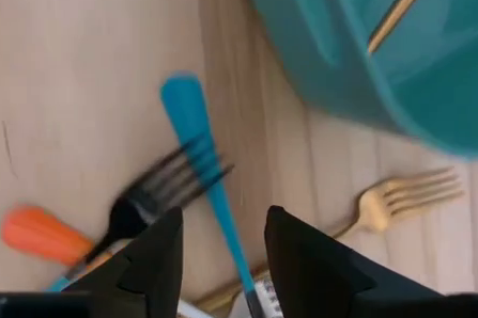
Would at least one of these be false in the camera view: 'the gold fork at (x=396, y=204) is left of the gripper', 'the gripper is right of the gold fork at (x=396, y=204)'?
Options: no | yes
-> yes
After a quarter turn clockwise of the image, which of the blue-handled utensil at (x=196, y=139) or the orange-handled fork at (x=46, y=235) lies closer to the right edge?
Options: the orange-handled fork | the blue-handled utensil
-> the blue-handled utensil
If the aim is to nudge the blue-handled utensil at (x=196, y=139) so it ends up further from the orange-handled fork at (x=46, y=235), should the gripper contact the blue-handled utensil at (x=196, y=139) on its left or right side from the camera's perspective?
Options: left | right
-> left
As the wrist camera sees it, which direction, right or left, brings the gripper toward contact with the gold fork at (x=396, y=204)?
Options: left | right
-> right
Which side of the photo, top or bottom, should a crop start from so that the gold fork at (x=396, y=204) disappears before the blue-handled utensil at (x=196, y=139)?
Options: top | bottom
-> bottom
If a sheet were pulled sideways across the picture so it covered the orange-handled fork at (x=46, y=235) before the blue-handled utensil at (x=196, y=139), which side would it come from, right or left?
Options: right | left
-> left
